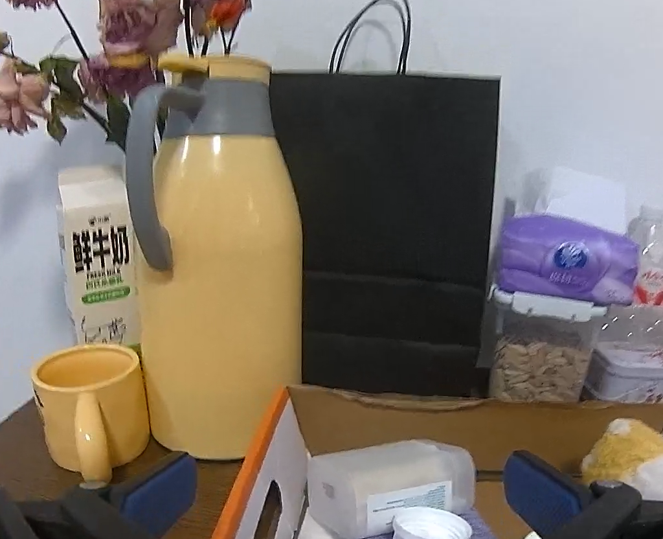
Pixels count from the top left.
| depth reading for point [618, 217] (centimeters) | 44 |
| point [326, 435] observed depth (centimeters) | 35 |
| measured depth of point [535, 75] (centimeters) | 50 |
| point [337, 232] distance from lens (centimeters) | 47 |
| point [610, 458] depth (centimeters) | 25 |
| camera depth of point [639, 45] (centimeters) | 47 |
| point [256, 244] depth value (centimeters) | 35 |
